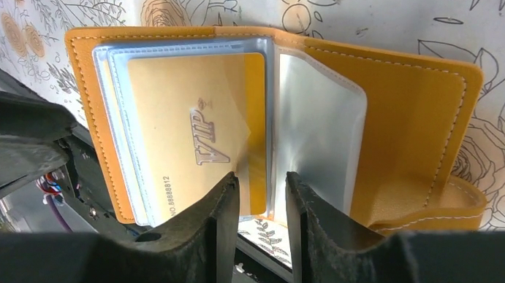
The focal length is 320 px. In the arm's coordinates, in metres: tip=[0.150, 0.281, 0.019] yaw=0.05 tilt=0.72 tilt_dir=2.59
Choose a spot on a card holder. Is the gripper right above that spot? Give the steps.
Card holder: pixel (421, 89)
Where the gripper would land: (265, 175)
Offset right in the picture ≈ 0.058 m
Offset up in the picture ≈ 0.053 m
Picture right, in the arm's axes = (cos(yaw), sin(yaw)) = (cos(0.05), sin(0.05)) = (0.999, 0.050)
Picture up, in the arm's axes = (-sin(yaw), cos(yaw)) = (-0.050, 0.999)
Move = offset right × picture right + offset up × picture up = 0.058 × (0.999, 0.050) + 0.053 × (-0.050, 0.999) = (0.055, 0.056) m
Target = tip + move = (0.150, 0.281) + (0.055, 0.056) = (0.205, 0.337) m
Length of the move = √(0.055² + 0.056²) = 0.078 m
Lined up (within 0.02 m)? 0.078 ≥ 0.02, so no
